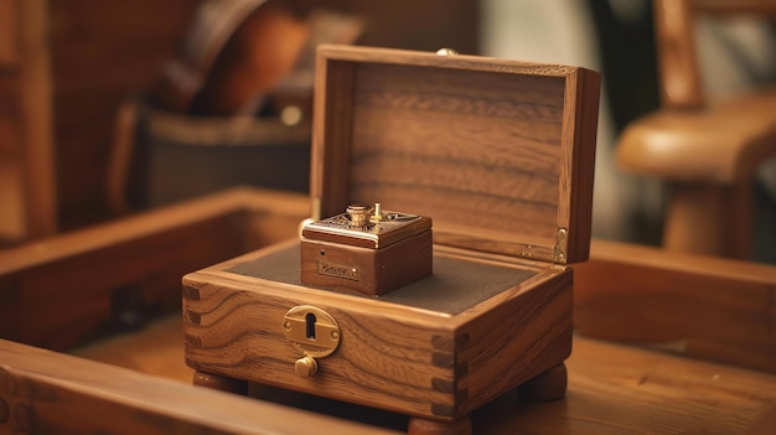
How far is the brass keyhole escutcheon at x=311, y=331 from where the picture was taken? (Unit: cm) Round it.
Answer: Its depth is about 88 centimeters.
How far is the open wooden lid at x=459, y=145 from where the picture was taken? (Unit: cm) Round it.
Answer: Its depth is about 99 centimeters.
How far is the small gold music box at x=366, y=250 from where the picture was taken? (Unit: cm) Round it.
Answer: Its depth is about 88 centimeters.
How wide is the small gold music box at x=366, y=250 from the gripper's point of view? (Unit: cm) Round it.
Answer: 4 centimeters wide.
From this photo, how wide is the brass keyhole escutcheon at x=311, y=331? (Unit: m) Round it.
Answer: About 0.03 meters across.
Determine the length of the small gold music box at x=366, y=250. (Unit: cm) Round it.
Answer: Probably 7 centimeters.
